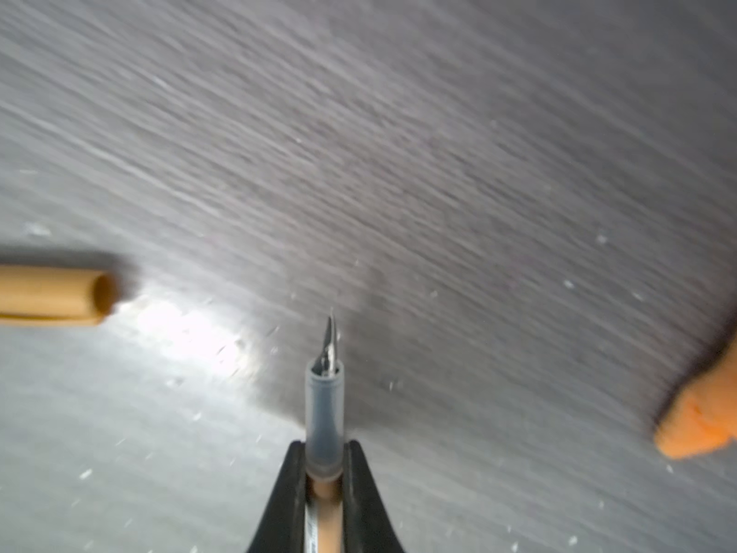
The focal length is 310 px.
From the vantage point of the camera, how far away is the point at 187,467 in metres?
0.103

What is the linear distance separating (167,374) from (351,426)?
0.209ft

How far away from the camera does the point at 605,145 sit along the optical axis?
93 mm

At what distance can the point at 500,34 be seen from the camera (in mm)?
83

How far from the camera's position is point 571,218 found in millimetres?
97

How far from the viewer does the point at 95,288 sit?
76mm

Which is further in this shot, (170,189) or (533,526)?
(533,526)

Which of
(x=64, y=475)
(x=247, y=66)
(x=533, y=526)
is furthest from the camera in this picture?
(x=533, y=526)

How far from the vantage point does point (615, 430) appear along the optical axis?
11.8 centimetres

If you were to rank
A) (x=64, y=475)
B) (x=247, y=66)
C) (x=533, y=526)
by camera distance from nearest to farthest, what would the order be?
(x=247, y=66) < (x=64, y=475) < (x=533, y=526)

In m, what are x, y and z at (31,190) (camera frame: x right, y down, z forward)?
(-0.096, -0.023, 0.075)

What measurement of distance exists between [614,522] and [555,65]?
14.8 cm

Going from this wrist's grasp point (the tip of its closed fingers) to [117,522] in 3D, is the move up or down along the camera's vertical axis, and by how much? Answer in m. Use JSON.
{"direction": "down", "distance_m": 0.038}

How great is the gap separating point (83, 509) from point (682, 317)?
215 mm

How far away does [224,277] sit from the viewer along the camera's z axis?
0.088 meters

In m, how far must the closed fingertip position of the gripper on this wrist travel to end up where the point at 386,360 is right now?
0.034

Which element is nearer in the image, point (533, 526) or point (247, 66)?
point (247, 66)

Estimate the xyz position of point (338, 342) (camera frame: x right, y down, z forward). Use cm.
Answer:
(-1.0, 2.0, 9.8)

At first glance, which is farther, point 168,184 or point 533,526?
point 533,526

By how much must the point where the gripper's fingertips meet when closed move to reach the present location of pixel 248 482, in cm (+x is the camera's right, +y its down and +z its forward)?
(-2.9, 1.9, 1.5)

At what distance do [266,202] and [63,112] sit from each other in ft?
0.190

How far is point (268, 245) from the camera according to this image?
0.088m

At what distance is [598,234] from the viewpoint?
0.099 meters

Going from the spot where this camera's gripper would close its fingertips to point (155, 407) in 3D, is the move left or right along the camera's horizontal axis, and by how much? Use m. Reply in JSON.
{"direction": "left", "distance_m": 0.058}

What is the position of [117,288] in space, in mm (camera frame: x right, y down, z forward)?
(-77, 4, 85)

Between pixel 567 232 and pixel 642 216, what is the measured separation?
2.0 centimetres

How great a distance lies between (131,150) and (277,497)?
91 mm
